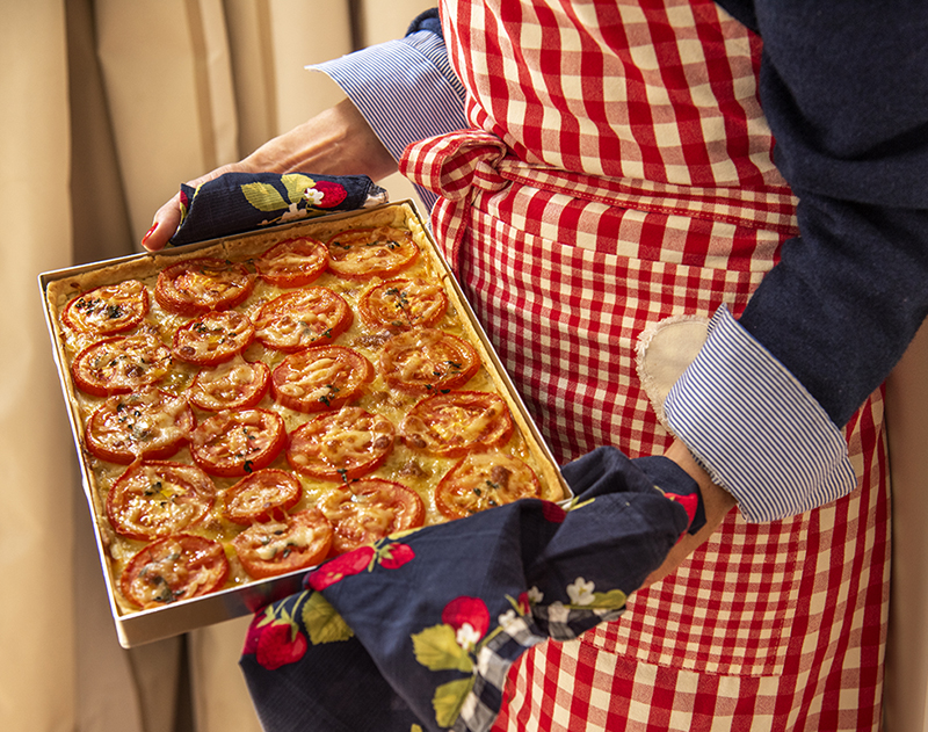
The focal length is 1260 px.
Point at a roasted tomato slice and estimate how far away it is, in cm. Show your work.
Pixel: (457, 424)
Edge pixels: (399, 429), (510, 418)
Span in the image = sqrt((510 - 399)**2 + (429 - 418)**2) = 112 px
Physical span ~ 6.8 cm
Depth = focal length * physical span / span in the image = 1260 * 6.8 / 112 = 76.5 cm
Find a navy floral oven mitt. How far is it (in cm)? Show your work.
Pixel: (268, 201)
Edge pixels: (182, 215), (379, 187)
Span in the image = sqrt((379 - 182)**2 + (215 - 187)**2) = 199 px
Physical span ~ 14.3 cm
Depth = focal length * physical span / span in the image = 1260 * 14.3 / 199 = 90.5 cm
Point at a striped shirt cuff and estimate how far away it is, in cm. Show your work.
Pixel: (756, 427)
Edge pixels: (698, 355), (819, 504)
Span in the image = sqrt((819 - 698)**2 + (504 - 355)**2) = 192 px
Physical span ~ 10.9 cm
Depth = focal length * physical span / span in the image = 1260 * 10.9 / 192 = 71.5 cm
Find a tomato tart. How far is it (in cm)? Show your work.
Pixel: (282, 403)
Edge pixels: (73, 424), (508, 385)
Span in the image = sqrt((508 - 73)**2 + (424 - 385)**2) = 437 px
Physical span ~ 27.5 cm
Depth = focal length * physical span / span in the image = 1260 * 27.5 / 437 = 79.3 cm
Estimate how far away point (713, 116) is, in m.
0.721
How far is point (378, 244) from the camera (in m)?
0.910
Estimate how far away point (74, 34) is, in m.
1.085
